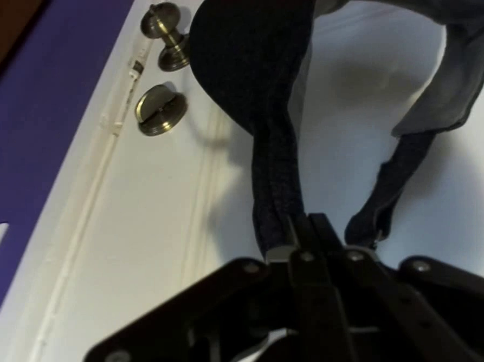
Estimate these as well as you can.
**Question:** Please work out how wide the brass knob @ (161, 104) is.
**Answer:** It measures about 5.8 centimetres.

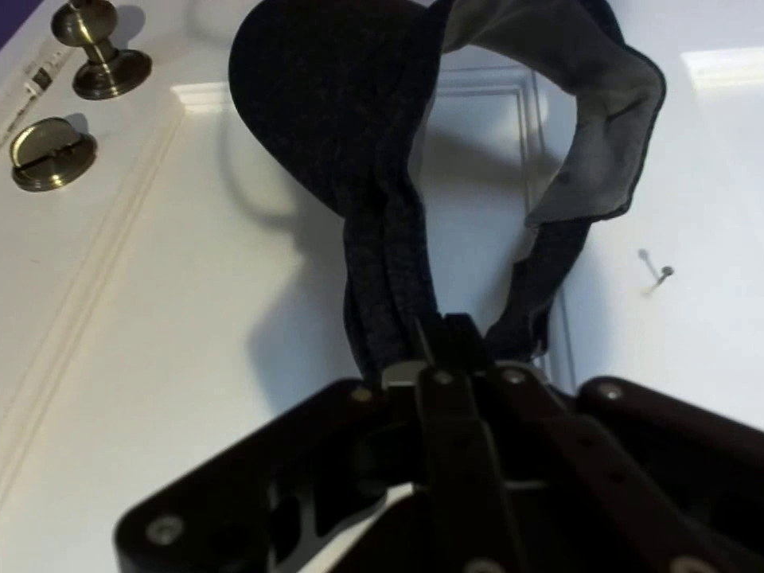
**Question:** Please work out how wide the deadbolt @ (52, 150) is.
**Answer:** It measures about 6.1 centimetres.

